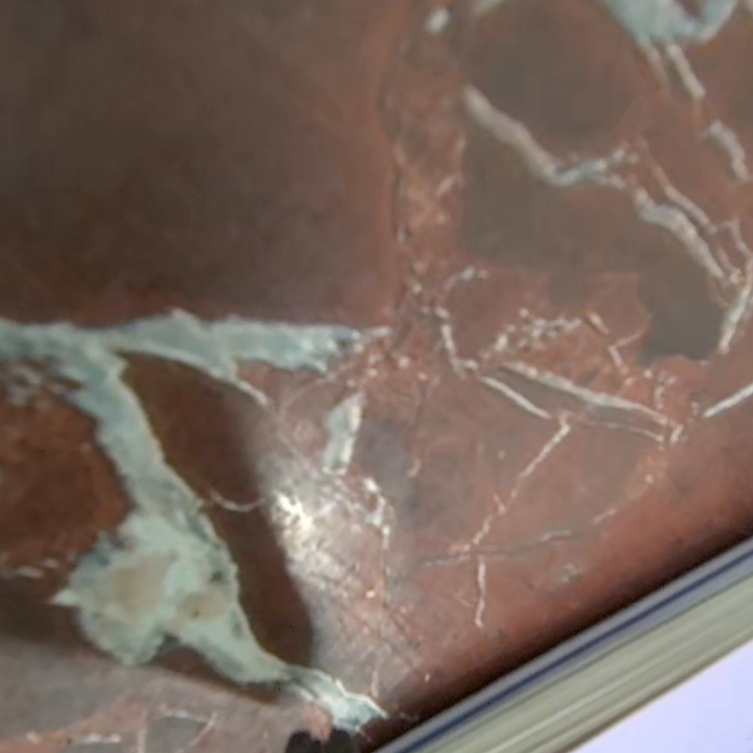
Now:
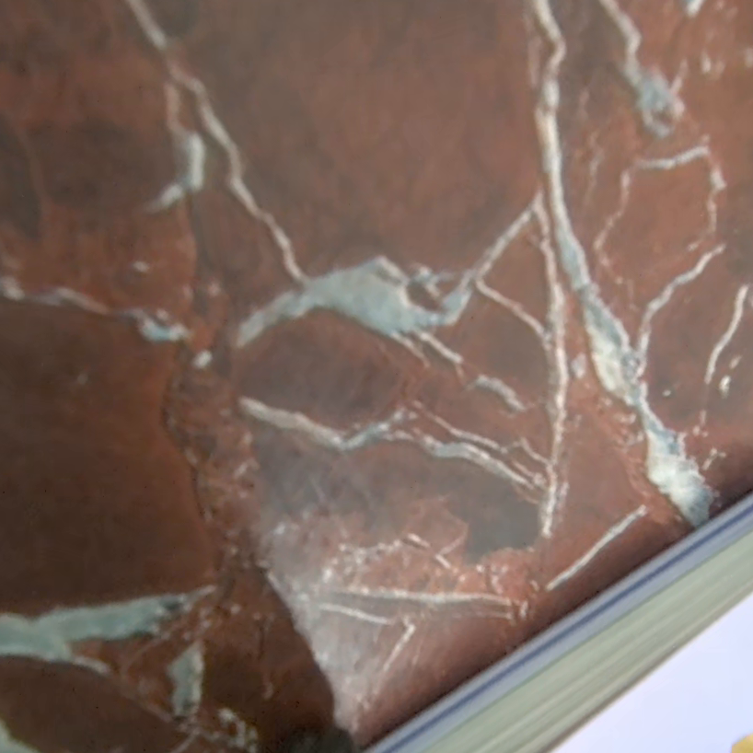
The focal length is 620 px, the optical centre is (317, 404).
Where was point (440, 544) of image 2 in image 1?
[618, 333]
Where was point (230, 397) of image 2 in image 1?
[455, 82]
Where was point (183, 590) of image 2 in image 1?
[358, 325]
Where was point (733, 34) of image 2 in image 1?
out of view
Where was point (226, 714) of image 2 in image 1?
[370, 485]
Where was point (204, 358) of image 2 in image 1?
[439, 19]
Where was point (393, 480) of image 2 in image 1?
[593, 240]
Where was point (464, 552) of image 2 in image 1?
[638, 350]
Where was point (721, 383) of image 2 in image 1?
out of view
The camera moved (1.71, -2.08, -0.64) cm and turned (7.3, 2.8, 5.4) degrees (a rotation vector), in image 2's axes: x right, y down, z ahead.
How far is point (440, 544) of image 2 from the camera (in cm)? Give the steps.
Match in image 1: (618, 333)
Lens distortion: small, but non-square pixels can throw off triangulation
Depth by eye: about 9.0 cm
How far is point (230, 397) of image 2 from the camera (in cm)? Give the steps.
Match in image 1: (455, 82)
Lens distortion: small, but non-square pixels can throw off triangulation
Depth by eye: about 6.8 cm
